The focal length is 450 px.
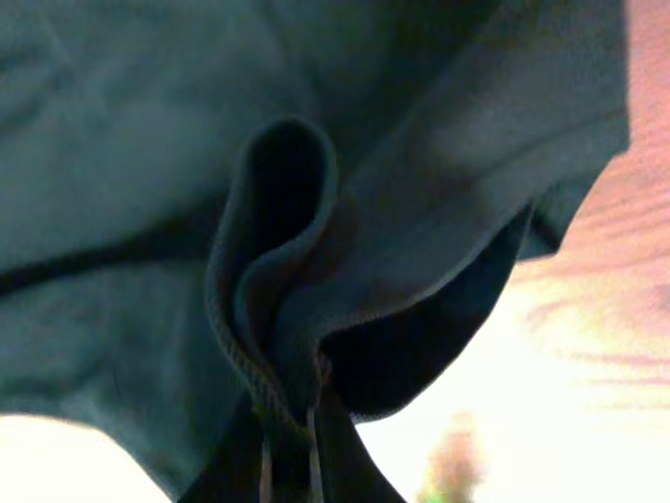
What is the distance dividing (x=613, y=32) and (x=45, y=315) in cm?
36.8

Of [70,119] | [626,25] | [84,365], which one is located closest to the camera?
[626,25]

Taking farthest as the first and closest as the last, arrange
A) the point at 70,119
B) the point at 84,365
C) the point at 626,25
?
the point at 84,365, the point at 70,119, the point at 626,25

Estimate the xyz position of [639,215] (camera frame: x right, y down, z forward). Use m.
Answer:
(0.156, -0.018, 0.249)

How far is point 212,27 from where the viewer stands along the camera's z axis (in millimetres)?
230

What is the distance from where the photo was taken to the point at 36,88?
0.25m

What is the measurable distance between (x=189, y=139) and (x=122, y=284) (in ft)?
0.36

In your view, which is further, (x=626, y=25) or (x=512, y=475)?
(x=512, y=475)

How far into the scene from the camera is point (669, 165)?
23.9 cm

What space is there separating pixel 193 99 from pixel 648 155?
23.6cm

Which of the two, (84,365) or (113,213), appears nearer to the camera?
(113,213)

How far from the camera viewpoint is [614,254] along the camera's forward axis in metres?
0.26

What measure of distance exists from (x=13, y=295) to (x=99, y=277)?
0.07 metres

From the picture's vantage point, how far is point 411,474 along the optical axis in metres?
0.33

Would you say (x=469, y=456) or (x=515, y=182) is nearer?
(x=515, y=182)

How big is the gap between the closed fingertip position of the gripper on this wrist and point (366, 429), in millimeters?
239

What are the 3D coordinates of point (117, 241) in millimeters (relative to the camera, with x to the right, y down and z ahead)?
(-140, -7, 279)

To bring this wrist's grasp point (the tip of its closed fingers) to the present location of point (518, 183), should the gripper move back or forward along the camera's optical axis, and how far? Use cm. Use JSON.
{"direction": "forward", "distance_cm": 14.2}

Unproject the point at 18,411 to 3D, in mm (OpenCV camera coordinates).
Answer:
(-245, 125, 326)

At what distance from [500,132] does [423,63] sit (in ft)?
0.17

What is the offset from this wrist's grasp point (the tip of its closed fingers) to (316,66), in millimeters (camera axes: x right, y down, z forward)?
(0, -131, 141)

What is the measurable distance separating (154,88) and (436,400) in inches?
10.12

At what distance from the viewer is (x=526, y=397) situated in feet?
0.96

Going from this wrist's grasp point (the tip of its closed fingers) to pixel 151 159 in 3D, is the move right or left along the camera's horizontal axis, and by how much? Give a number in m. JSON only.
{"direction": "left", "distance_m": 0.099}

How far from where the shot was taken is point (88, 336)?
302mm

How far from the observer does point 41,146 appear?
260 millimetres

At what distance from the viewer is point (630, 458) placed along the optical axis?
0.30 metres
